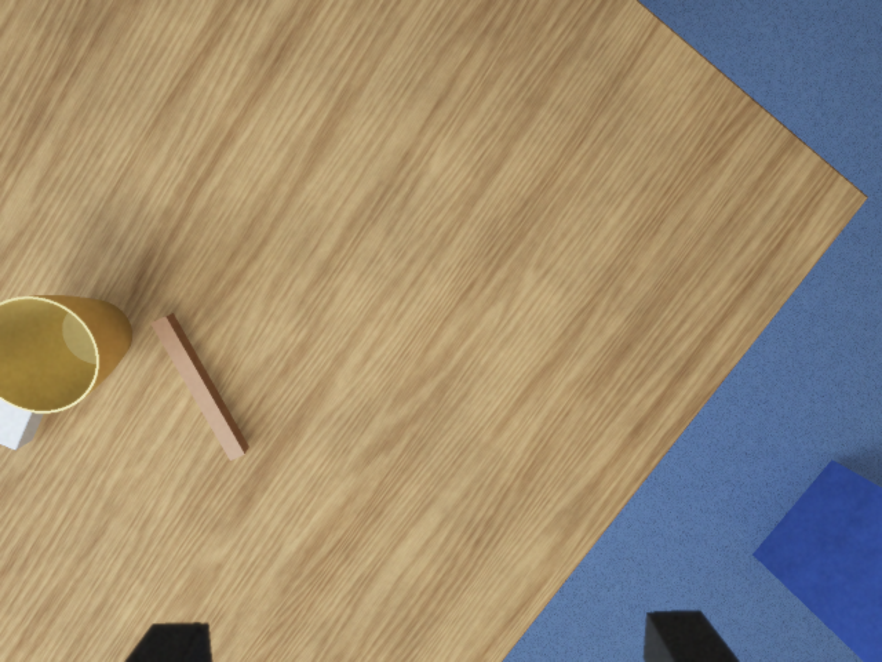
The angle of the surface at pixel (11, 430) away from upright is 90°.
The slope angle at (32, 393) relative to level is 83°.
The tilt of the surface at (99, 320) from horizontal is 82°.
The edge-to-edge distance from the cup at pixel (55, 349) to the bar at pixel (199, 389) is 13 millimeters.
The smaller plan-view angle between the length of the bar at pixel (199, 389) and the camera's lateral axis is 66°.
